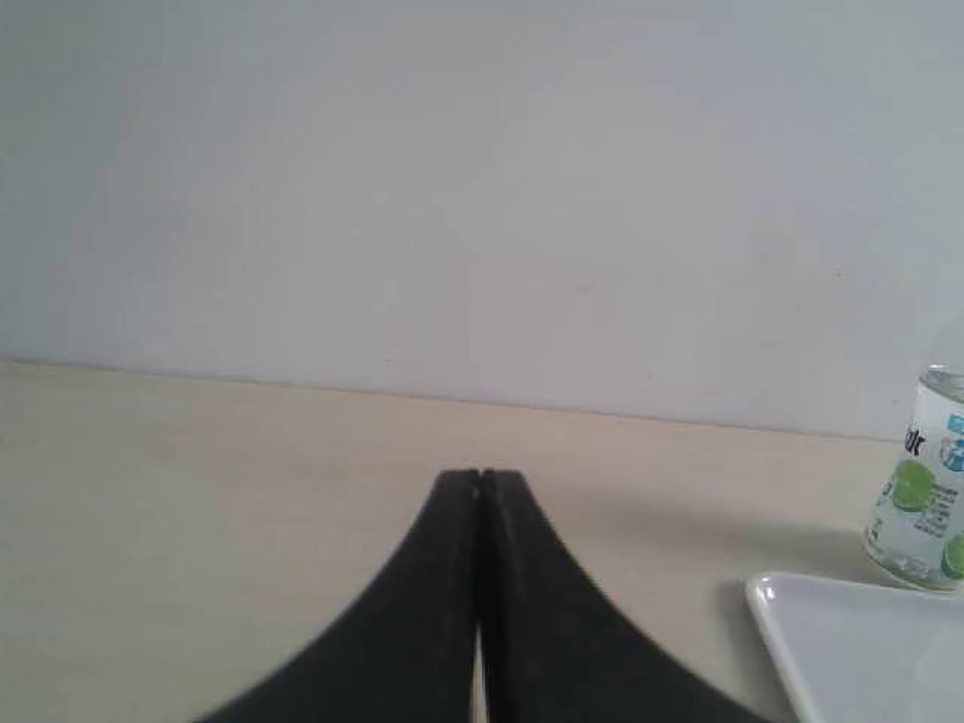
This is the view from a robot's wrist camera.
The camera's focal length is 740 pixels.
1. Pushing the bottle at (915, 527) from its left side in the image, would it travel toward the edge or the middle of the photo?
the edge
2. Hooking the bottle at (915, 527) and towing it rightward across the picture would take it which way, toward the centre or away from the centre?
away from the centre
3. For a person standing where the camera is and facing the same way, which hand, right or left, is farther from the white tray at (865, 654)?
left
